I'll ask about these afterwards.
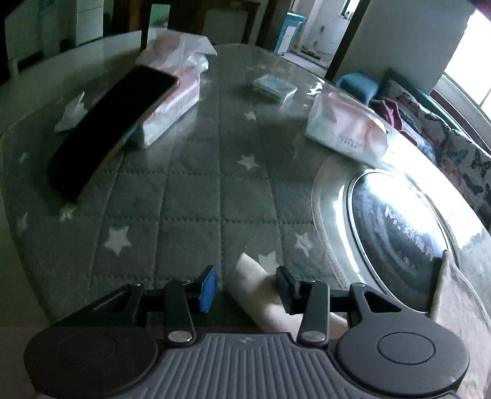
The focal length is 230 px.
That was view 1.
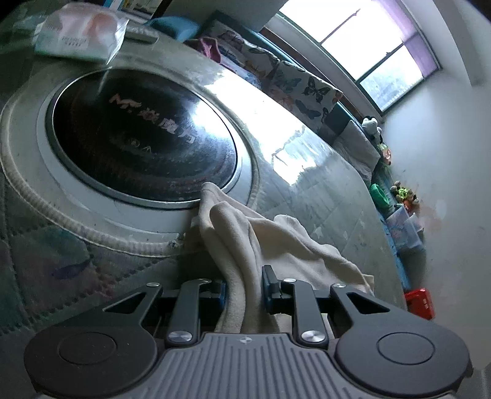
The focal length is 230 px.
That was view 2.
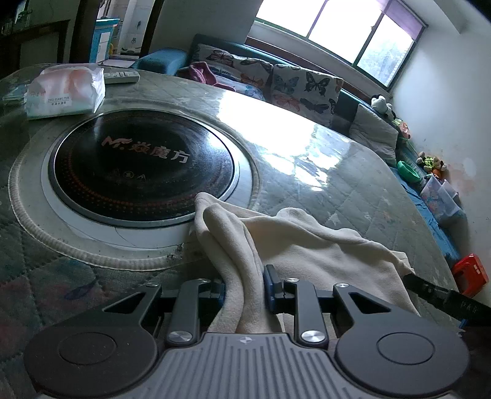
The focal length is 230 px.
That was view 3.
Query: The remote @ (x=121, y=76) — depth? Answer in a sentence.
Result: Its depth is about 349mm.
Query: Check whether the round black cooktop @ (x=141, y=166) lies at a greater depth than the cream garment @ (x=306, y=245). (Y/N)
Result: Y
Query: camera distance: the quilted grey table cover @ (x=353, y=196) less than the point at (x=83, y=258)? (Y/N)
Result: N
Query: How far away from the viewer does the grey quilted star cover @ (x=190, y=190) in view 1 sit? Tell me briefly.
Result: Maybe 223mm.
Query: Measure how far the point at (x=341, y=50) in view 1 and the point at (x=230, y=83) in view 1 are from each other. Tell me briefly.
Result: Approximately 1870mm.
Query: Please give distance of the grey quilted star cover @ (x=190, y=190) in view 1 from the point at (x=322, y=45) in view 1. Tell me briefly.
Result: roughly 4531mm
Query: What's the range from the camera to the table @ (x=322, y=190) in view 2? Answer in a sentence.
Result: The camera is 402mm from the table @ (x=322, y=190) in view 2.
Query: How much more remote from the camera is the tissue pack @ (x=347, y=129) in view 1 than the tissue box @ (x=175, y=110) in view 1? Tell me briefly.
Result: Just about 40mm.
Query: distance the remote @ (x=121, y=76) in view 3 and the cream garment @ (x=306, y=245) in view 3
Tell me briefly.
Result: 467mm or so.
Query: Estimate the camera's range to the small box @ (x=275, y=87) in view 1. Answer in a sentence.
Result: Its depth is about 367mm.
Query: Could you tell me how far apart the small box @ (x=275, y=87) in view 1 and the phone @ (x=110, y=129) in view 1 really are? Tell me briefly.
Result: Roughly 296mm in a straight line.
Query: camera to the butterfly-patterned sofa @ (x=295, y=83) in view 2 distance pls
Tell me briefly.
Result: Looks like 1590mm.
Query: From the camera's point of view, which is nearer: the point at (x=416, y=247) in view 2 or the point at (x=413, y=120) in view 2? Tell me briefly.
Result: Looks like the point at (x=416, y=247) in view 2.
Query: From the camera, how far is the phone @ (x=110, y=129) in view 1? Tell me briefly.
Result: Around 194mm.
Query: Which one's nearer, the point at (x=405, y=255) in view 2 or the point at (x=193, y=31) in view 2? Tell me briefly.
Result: Closer: the point at (x=193, y=31) in view 2
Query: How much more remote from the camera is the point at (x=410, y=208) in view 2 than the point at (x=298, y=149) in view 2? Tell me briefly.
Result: Close to 1510mm.
